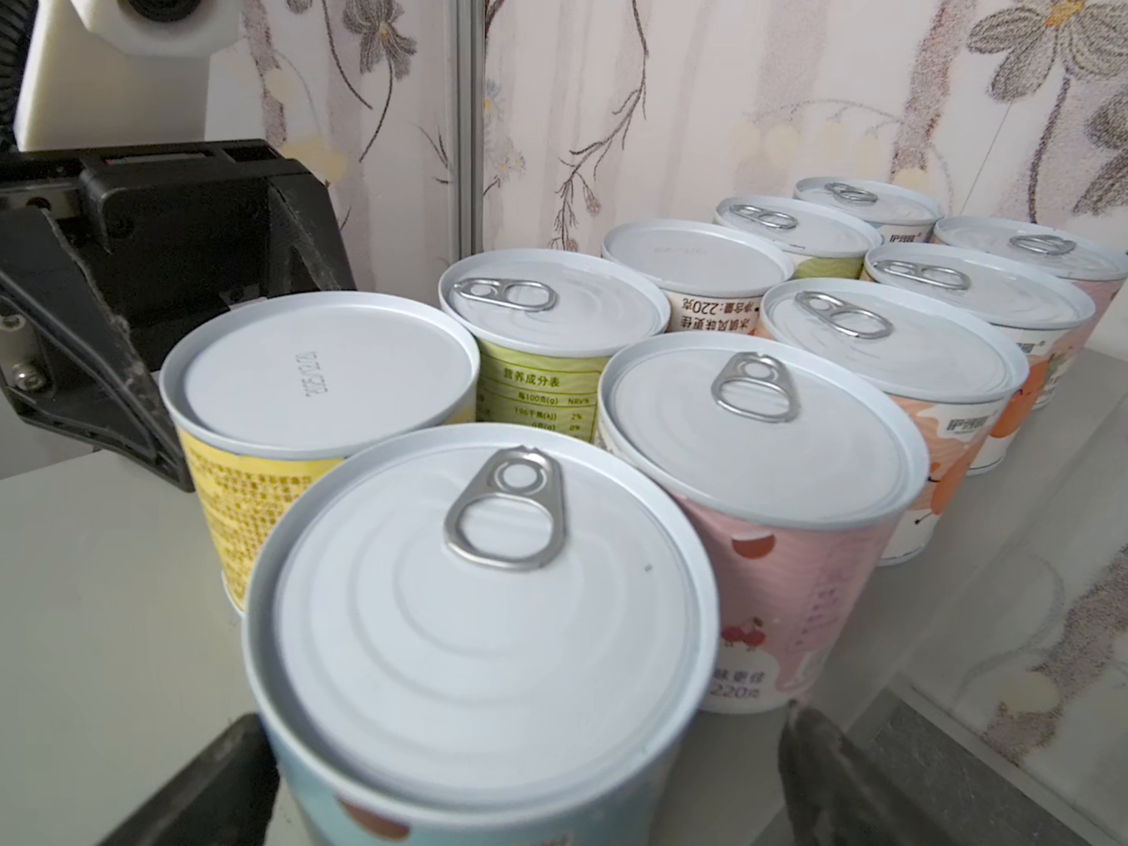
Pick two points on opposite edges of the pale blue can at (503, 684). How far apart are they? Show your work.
True size ≈ 6.2 cm
Endpoints: (250, 684), (708, 684)
Apparent size = 708 − 250 = 458 px
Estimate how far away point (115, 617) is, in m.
0.15
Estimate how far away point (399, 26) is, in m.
0.70
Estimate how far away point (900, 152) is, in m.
0.45
